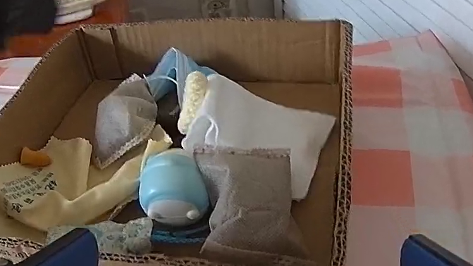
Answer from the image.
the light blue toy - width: 4.1 centimeters.
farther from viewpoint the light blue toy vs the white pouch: The white pouch.
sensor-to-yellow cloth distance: 31.7 centimeters.
